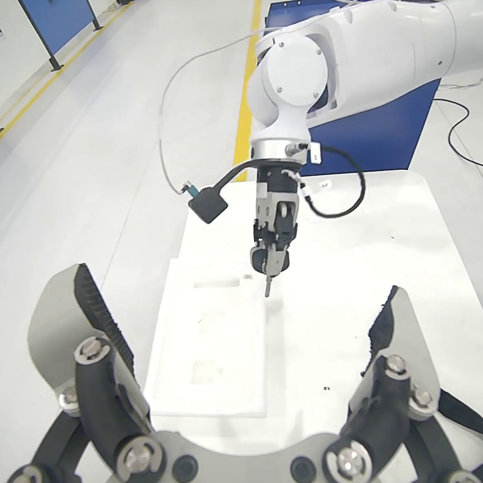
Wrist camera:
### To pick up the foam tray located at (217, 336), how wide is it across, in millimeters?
198 mm

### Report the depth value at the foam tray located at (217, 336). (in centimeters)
49.7 cm

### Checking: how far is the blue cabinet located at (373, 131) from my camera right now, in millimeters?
681 mm

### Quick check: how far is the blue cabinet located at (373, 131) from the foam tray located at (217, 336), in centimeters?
62.3 cm

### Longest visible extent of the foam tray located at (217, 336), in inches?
11.0 in

